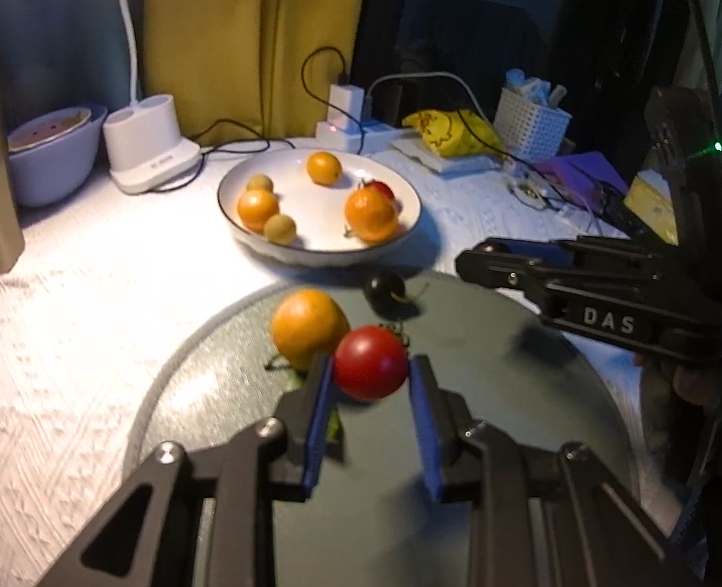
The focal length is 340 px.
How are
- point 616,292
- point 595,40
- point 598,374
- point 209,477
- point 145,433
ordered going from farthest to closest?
point 595,40
point 598,374
point 145,433
point 616,292
point 209,477

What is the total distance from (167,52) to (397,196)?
320 millimetres

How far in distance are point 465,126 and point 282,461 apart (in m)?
0.428

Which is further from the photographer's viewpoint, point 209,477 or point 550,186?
point 550,186

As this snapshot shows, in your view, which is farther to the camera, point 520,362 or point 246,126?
point 246,126

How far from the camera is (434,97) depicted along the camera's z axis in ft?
1.410

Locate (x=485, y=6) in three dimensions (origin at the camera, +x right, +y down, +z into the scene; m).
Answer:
(0.239, -0.557, 0.443)

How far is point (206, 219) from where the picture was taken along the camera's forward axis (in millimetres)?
273

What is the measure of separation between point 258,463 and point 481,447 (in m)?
0.052

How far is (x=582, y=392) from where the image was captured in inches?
7.83

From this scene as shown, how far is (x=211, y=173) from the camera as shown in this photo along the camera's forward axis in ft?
1.091

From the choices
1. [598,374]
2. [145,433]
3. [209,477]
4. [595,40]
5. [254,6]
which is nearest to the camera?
[209,477]

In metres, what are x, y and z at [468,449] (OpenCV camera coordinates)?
(0.027, 0.040, 0.075)

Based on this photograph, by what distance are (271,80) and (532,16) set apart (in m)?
0.647

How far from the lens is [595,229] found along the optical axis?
34.6 centimetres

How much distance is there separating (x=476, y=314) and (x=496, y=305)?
0.95 inches

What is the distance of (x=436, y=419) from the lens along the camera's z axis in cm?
8.4

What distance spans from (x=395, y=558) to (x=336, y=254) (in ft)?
0.602

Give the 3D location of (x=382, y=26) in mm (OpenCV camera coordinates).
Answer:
(30, -403, 391)

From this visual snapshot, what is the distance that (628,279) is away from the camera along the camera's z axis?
10.4 centimetres

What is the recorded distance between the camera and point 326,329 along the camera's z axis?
0.532 ft

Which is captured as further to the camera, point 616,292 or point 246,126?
point 246,126

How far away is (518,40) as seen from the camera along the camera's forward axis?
1.766ft
